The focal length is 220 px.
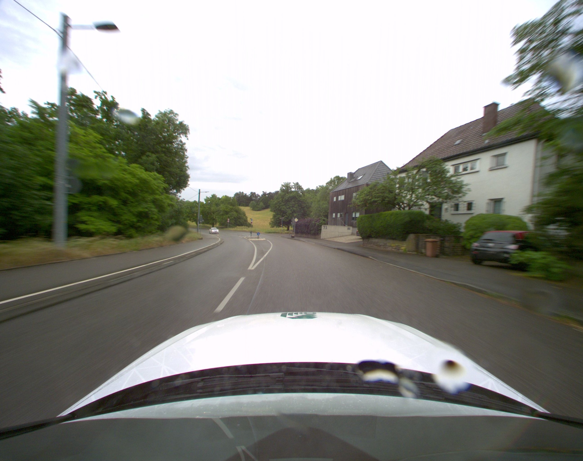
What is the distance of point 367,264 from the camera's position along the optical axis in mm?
9685

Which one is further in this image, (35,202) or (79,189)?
(35,202)

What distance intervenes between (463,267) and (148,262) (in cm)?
1216

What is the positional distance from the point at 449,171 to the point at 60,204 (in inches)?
832

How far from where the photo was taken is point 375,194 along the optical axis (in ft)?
47.6

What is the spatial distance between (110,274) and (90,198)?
28.2 ft

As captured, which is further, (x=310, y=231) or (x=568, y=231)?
(x=310, y=231)

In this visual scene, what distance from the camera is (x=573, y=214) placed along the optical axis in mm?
5493

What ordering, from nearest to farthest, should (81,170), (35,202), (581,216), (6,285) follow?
(6,285) < (581,216) < (81,170) < (35,202)

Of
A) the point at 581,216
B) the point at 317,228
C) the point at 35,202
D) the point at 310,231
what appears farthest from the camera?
the point at 310,231

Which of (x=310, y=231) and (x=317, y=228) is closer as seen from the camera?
(x=317, y=228)

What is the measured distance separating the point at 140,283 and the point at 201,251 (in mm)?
8274

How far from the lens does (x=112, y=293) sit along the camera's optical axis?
521cm

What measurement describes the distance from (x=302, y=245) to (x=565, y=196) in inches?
663

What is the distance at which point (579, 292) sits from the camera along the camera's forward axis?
15.6 ft

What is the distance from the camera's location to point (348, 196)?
111ft

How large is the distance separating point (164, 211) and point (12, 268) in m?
10.6

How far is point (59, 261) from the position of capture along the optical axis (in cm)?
771

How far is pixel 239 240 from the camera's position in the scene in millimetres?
30794

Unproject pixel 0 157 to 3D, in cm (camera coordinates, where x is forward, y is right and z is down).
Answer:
(738, -997, -237)

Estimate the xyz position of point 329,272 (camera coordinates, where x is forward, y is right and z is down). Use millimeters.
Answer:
(7943, 1236, 1572)

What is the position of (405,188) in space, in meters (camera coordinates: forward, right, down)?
(17.40, 8.78, -3.20)

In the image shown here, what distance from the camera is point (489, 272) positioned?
283 inches
